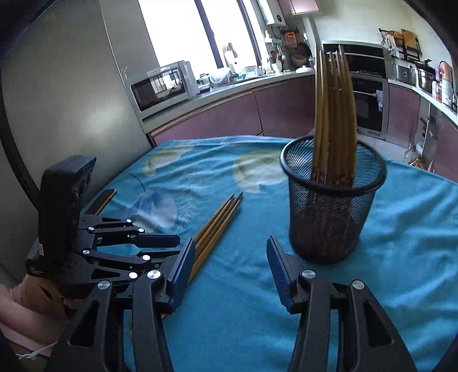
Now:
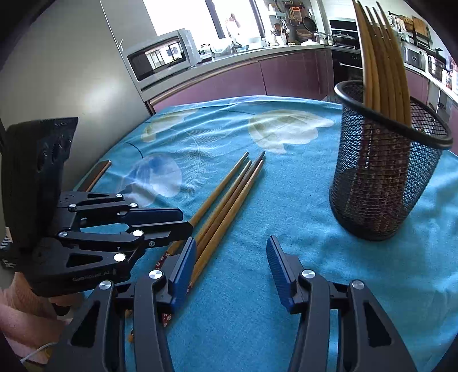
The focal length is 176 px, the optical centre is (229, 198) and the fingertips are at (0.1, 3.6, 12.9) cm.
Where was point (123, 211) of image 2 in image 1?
[133, 234]
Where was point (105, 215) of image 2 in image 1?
[117, 236]
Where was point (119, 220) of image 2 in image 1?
[129, 241]
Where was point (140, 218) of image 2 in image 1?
[147, 242]
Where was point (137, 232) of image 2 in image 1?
[146, 257]
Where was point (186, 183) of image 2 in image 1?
[180, 217]
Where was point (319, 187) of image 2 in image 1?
[282, 221]
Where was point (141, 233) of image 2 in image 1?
[148, 258]
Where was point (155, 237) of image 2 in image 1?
[159, 261]
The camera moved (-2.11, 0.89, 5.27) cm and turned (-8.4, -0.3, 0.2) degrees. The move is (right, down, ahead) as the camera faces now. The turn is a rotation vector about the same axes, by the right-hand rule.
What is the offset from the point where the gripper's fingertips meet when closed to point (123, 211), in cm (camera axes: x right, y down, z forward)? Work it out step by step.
Same point in image 1: (133, 234)
Lens distortion: too large to triangulate
Depth ≈ 14.2 cm
Right of the camera ≈ -9.8 cm
Down from the camera ≈ 1.2 cm
From the fingertips = (right, down, depth) - fingertips = (-9.8, 1.2, 14.2) - (0.1, 3.6, 12.9) = (-9.9, -2.4, 1.3) cm
Between the fingers? no
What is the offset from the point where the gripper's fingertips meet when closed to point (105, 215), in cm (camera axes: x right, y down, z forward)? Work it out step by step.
Same point in image 1: (117, 236)
Lens distortion: large, but it has little effect on this depth
With the camera's turn undone = (117, 236) rotated by (8.4, 0.3, -0.2) degrees = (121, 210)
Parallax in x = 121 - 105 = 16 px
Pixels from centre = 121 - 229 = -108 px
Depth = (focal length * move right - pixels from centre * move ahead) / parallax = (176 * (-2.11) - (-108) * 5.27) / 16 = (-371.36 - (-569.16)) / 16 = 197.8 / 16 = 12.4 cm
Right of the camera ≈ -10.7 cm
Down from the camera ≈ 1.4 cm
From the fingertips = (right, down, depth) - fingertips = (-10.7, 1.4, 12.4) - (0.1, 3.6, 12.9) = (-10.8, -2.2, -0.5) cm
Between the fingers? no
